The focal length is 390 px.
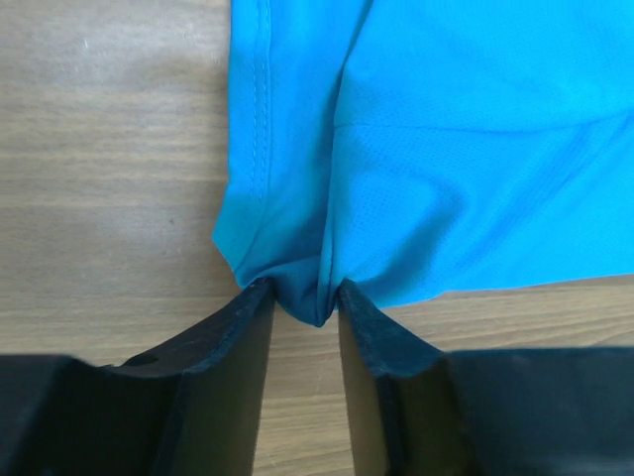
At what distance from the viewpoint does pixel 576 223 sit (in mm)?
167

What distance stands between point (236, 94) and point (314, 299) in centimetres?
7.9

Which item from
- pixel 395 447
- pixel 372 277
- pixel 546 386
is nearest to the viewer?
pixel 546 386

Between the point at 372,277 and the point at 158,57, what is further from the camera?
the point at 372,277

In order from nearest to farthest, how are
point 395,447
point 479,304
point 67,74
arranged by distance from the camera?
point 395,447 < point 67,74 < point 479,304

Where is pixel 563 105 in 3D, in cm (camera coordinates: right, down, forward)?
(9.3, -5.3, 14.7)

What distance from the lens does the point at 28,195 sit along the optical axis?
131mm

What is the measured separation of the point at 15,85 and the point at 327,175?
0.103m

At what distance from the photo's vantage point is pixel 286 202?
14.1 cm

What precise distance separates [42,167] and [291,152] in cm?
8.4

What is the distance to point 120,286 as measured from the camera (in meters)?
0.148

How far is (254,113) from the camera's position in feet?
0.428

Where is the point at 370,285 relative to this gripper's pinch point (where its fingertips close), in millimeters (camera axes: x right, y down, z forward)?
(26, 0, 6)

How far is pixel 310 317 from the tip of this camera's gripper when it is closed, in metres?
0.015

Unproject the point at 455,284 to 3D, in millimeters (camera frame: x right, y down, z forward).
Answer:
(58, 17, 165)

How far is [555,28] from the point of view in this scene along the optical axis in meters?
0.141

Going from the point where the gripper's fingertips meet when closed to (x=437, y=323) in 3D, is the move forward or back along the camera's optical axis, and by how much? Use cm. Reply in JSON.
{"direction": "forward", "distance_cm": 3.1}

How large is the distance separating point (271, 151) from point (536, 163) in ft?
0.341

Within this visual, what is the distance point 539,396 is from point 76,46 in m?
0.148

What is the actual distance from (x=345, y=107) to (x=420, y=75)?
0.096ft

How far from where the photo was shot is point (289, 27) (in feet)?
0.409

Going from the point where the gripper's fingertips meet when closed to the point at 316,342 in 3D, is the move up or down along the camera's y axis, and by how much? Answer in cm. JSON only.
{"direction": "down", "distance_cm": 2.8}

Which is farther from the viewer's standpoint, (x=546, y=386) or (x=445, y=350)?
(x=445, y=350)

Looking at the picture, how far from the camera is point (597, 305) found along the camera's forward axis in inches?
7.62

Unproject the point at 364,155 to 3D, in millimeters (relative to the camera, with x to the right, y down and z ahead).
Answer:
(15, -31, 136)

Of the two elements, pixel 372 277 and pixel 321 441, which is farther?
pixel 321 441

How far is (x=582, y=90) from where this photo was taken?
14.7 centimetres
